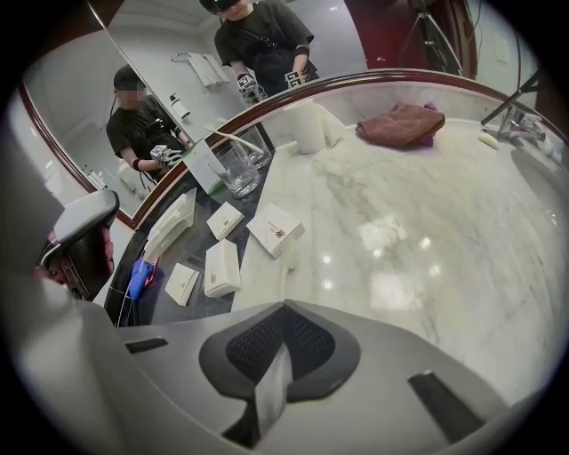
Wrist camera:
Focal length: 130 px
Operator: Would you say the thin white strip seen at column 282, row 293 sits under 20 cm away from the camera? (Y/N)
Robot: Y.
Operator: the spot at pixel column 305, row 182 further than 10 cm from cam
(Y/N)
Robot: Y.
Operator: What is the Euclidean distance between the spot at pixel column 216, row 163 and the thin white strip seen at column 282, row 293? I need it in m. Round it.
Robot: Approximately 0.25 m.
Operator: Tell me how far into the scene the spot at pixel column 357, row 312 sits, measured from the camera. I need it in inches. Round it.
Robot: Its depth is about 4 in.
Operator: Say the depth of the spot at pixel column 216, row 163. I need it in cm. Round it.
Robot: 22 cm from the camera.
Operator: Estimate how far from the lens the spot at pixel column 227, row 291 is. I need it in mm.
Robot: Somewhere near 147 mm.
